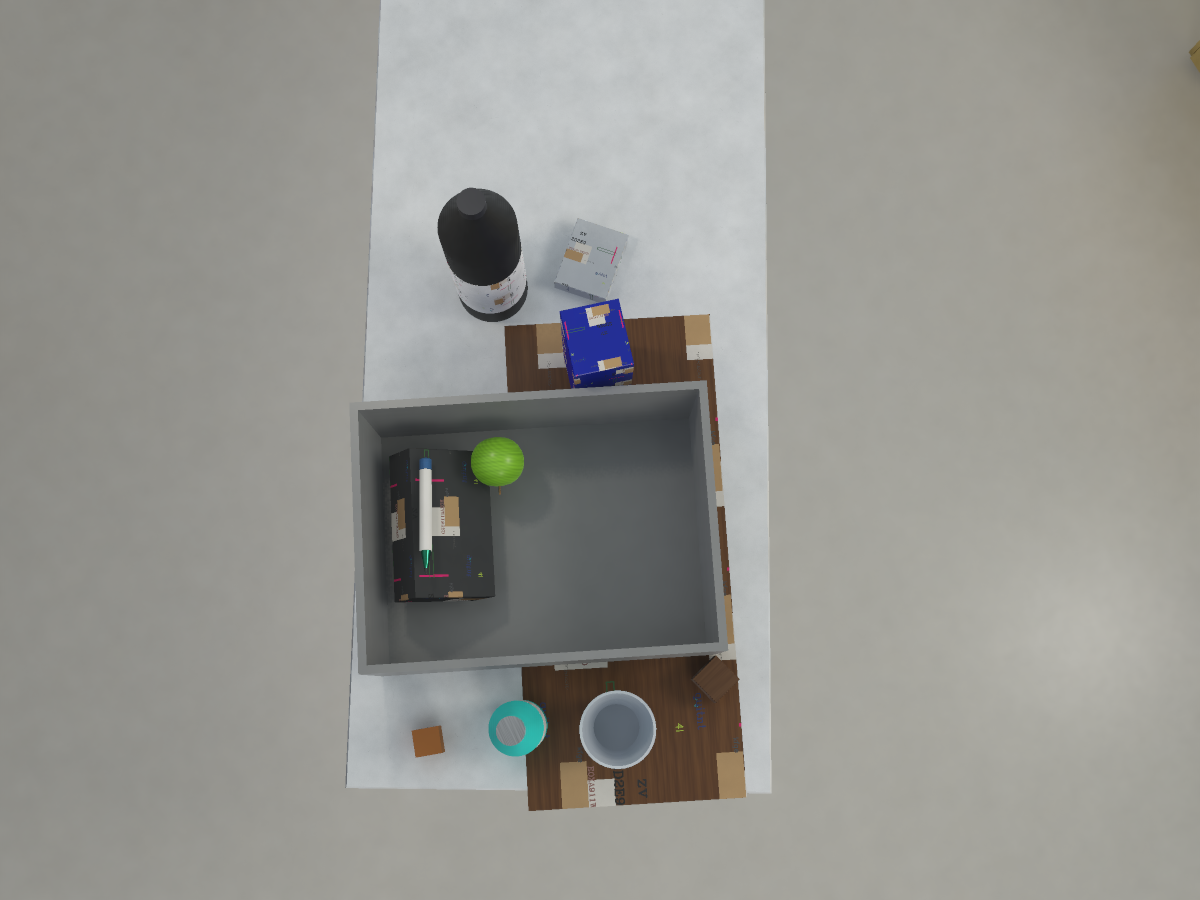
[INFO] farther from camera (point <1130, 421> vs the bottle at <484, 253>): point <1130, 421>
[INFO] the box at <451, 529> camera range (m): 1.59
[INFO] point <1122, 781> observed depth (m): 2.43
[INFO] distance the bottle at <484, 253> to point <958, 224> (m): 1.41
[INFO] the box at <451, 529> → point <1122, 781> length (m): 1.47
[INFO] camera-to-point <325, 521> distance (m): 2.51
